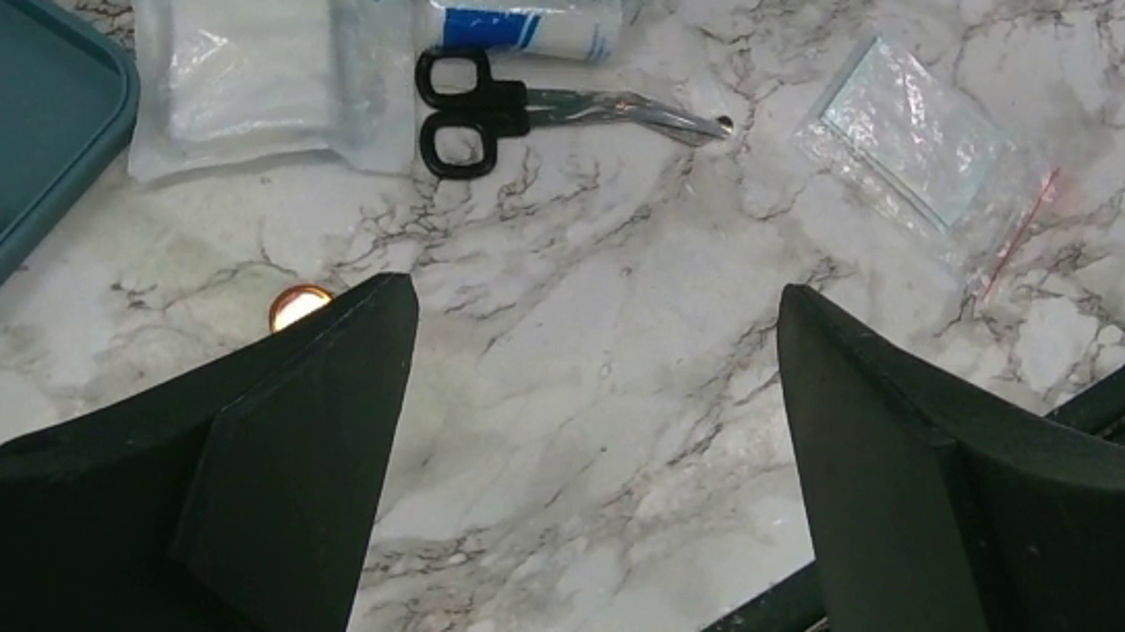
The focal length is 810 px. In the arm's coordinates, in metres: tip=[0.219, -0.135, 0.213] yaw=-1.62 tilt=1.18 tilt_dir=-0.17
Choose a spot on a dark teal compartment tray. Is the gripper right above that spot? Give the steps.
Dark teal compartment tray: at (44, 88)
Spot straight below the gripper: (474, 379)
Offset right in the picture ≈ -0.172 m
Offset up in the picture ≈ 0.106 m
Picture right, in the arm's axes = (cos(yaw), sin(yaw)) = (cos(-1.62), sin(-1.62)) = (-0.049, -0.999)
Picture up, in the arm's axes = (-sin(yaw), cos(yaw)) = (0.999, -0.049)
Move = offset right · picture right + offset up · picture up = -0.172 · (-0.049, -0.999) + 0.106 · (0.999, -0.049) = (0.114, 0.167) m
New position = tip + move = (0.219, -0.135) + (0.114, 0.167) = (0.333, 0.032) m
Length of the move = √(0.114² + 0.167²) = 0.202 m
Lined up (within 0.02 m)? 0.202 ≥ 0.02, so no
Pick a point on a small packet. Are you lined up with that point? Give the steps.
Small packet: at (918, 150)
Spot straight below the gripper: (474, 379)
Offset right in the picture ≈ 0.221 m
Offset up in the picture ≈ 0.121 m
Picture right, in the arm's axes = (cos(yaw), sin(yaw)) = (cos(-1.62), sin(-1.62)) = (-0.049, -0.999)
Picture up, in the arm's axes = (-sin(yaw), cos(yaw)) = (0.999, -0.049)
Move = offset right · picture right + offset up · picture up = 0.221 · (-0.049, -0.999) + 0.121 · (0.999, -0.049) = (0.110, -0.227) m
New position = tip + move = (0.219, -0.135) + (0.110, -0.227) = (0.329, -0.362) m
Length of the move = √(0.110² + (-0.227)²) = 0.252 m
Lined up (within 0.02 m)? 0.252 ≥ 0.02, so no
